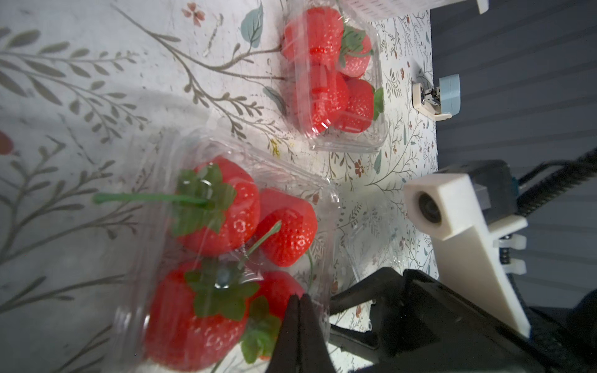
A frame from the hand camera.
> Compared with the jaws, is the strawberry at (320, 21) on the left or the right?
Looks like right.
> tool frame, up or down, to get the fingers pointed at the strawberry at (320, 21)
Move up.
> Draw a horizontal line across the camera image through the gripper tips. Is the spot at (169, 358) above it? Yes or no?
No.
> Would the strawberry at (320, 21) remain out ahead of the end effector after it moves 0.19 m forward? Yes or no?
No.
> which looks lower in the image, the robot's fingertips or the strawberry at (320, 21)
The robot's fingertips are lower in the image.
